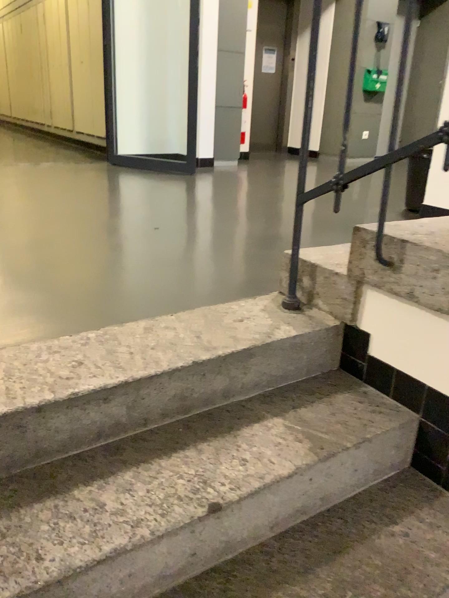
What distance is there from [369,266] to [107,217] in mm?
1720

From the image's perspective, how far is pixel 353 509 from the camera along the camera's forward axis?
1.23 meters

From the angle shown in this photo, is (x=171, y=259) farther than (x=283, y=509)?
Yes

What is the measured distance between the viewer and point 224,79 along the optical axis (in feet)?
15.8

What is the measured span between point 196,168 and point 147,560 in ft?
13.4

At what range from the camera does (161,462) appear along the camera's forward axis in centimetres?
111

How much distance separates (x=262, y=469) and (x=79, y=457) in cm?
41

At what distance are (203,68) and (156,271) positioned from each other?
10.6 ft

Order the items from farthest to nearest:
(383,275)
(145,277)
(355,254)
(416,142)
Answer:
(145,277) > (355,254) > (383,275) > (416,142)

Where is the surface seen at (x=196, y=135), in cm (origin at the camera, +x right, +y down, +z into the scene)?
(-26, -151, 479)

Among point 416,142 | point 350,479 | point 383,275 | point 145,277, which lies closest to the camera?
point 416,142

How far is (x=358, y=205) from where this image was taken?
3217 mm

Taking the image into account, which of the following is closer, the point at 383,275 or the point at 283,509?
the point at 283,509

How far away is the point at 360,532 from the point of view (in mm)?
1158

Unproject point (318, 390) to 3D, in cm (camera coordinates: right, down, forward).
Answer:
(28, 29, 145)

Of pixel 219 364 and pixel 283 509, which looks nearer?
pixel 283 509

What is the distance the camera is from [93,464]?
1.10m

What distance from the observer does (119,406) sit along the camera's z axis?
46.0 inches

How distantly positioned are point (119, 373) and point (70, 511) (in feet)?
1.03

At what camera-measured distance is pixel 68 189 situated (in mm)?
3469

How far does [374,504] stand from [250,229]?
5.31 feet

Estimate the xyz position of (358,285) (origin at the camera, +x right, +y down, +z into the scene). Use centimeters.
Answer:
(39, -2, 144)

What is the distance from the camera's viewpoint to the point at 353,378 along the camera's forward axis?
1.51m
